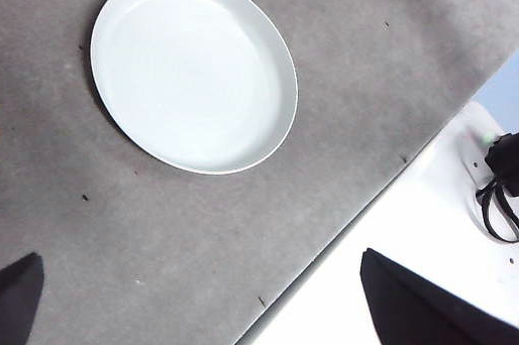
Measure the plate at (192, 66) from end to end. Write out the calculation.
True size: about 18.7 cm
Endpoints: (108, 1), (280, 144)
Size in pixels = sqrt((280 - 108)^2 + (144 - 1)^2) = 224 px
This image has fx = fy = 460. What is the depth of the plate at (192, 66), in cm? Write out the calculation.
Distance = focal length * true size / size in pixels = 460 * 18.7 / 224 = 38.4 cm
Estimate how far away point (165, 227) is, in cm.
35.2
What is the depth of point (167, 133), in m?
0.371
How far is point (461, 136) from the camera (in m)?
0.517
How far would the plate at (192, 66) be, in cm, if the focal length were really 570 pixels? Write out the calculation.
Distance = focal length * true size / size in pixels = 570 * 18.7 / 224 = 47.6 cm
